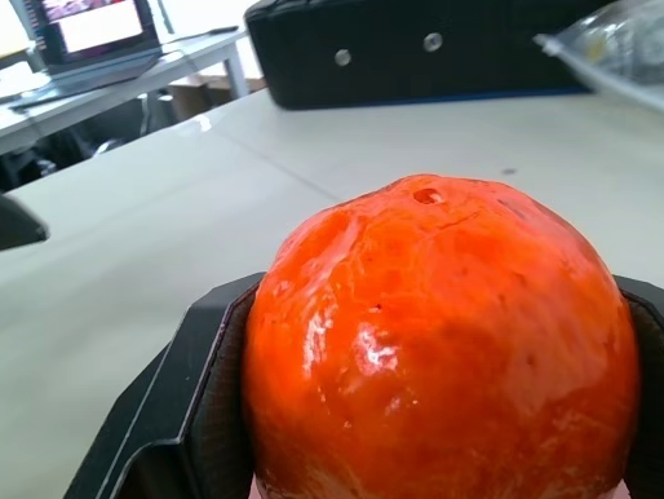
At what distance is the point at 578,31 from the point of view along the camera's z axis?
0.38 metres

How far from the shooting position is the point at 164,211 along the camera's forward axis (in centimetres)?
44.4

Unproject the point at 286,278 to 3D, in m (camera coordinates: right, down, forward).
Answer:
(-0.006, 0.004, 0.073)

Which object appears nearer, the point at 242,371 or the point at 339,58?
the point at 242,371

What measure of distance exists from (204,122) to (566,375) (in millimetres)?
649

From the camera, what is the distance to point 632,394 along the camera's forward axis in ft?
0.22

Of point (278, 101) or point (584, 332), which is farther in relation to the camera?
point (278, 101)

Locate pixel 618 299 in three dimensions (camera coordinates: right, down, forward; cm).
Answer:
(4.0, 0.7, 7.0)

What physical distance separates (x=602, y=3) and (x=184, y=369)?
0.43 meters

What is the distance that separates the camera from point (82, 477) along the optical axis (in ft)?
0.18

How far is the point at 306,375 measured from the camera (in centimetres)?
6.3

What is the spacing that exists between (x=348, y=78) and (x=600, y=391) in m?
0.49

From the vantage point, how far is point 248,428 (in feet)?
0.23

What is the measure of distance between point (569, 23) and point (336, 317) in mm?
425

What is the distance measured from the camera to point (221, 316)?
0.245 feet

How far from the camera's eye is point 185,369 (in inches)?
2.57

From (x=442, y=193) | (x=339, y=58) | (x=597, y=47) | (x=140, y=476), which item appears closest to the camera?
(x=140, y=476)

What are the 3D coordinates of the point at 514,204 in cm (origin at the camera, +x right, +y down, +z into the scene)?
(2.7, -0.7, 7.4)

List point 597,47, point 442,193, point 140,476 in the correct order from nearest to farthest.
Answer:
point 140,476, point 442,193, point 597,47

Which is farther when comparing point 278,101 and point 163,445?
point 278,101

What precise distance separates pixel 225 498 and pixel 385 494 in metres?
0.02

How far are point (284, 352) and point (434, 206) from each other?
29mm

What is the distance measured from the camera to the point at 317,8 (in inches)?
19.35
